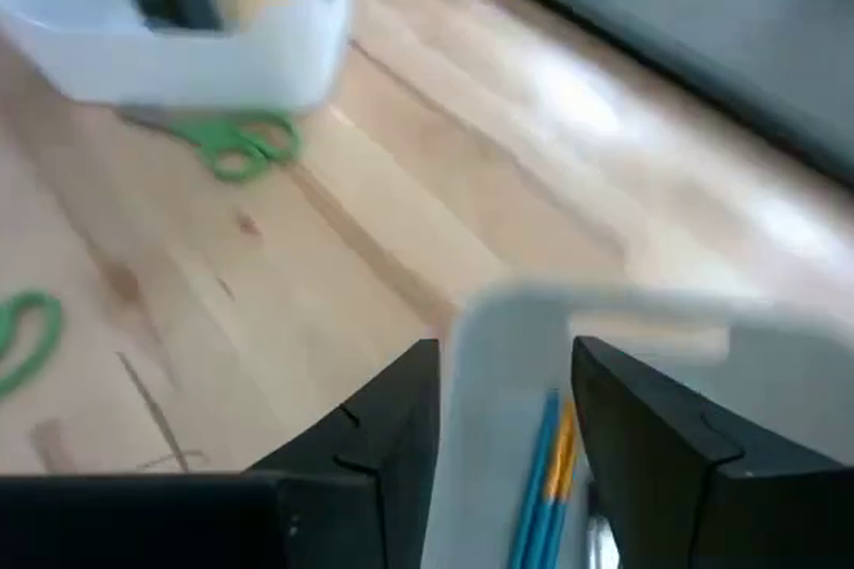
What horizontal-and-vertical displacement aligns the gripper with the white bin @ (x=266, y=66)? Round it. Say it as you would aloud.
thirteen centimetres to the left / seven centimetres up
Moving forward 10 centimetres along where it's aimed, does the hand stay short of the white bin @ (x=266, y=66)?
yes
